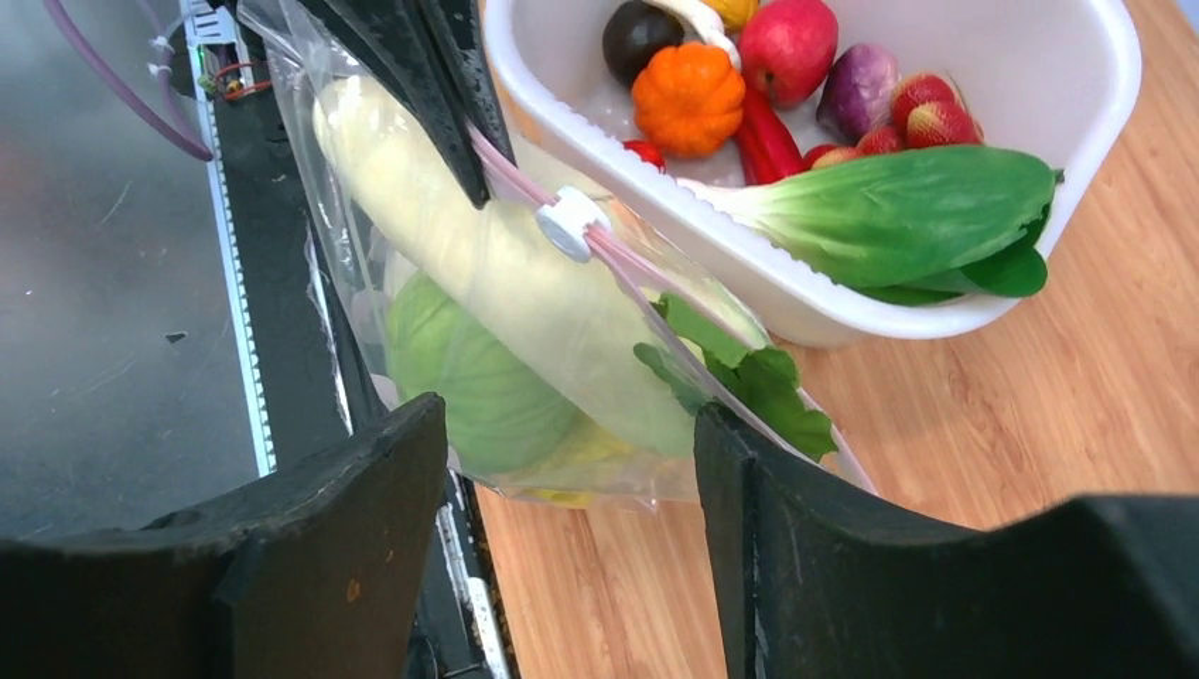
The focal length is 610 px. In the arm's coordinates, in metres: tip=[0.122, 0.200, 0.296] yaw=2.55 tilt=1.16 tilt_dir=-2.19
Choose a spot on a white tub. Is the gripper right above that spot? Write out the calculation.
White tub: at (1038, 57)
Going straight down, the gripper lands at: (563, 477)
Offset right in the image ≈ 0.299 m
Offset up in the image ≈ 0.255 m
Image right, in the arm's axes = (cos(yaw), sin(yaw)) = (cos(2.55), sin(2.55)) = (-0.830, 0.558)
Image up, in the arm's axes = (-sin(yaw), cos(yaw)) = (-0.558, -0.830)
Move = offset right × image right + offset up × image up = 0.299 × (-0.830, 0.558) + 0.255 × (-0.558, -0.830) = (-0.390, -0.045) m
Goal = tip + move = (0.122, 0.200) + (-0.390, -0.045) = (-0.268, 0.155) m
Distance to move = √((-0.390)² + (-0.045)²) = 0.393 m
Lined up (within 0.02 m)? 0.393 ≥ 0.02, so no
